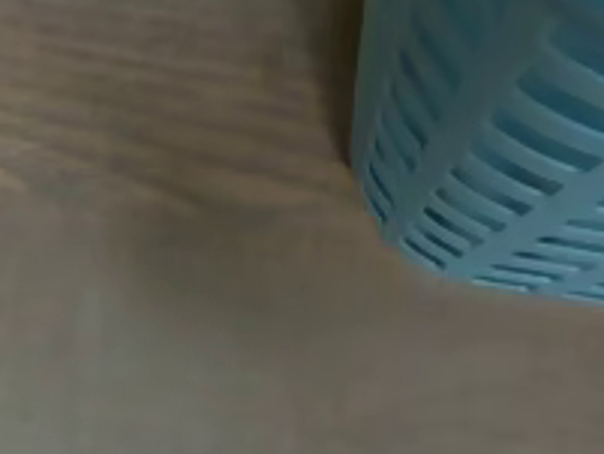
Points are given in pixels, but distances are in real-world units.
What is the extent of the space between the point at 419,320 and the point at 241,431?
83mm

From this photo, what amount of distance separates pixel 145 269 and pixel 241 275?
39mm

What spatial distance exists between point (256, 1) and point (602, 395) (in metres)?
0.212

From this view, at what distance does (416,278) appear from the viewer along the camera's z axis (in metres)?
0.415

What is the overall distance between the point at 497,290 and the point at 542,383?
39mm

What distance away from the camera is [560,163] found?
0.231 meters

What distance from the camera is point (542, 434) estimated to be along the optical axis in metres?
0.404

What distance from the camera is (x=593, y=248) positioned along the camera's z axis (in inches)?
12.37

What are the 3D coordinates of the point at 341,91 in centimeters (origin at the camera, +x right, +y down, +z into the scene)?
(1.4, -5.8, 43.4)

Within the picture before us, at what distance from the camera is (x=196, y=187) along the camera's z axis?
412 mm

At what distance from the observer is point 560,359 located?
0.413 m

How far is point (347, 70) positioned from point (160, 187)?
0.096 metres

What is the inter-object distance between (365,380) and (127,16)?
0.609 feet

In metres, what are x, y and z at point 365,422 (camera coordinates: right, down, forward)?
(0.022, 0.075, 0.395)

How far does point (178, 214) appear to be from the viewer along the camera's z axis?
40.8cm

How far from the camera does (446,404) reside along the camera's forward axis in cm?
40.1

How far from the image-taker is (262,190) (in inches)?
16.39

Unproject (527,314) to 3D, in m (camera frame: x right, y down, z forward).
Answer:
(0.084, 0.034, 0.416)
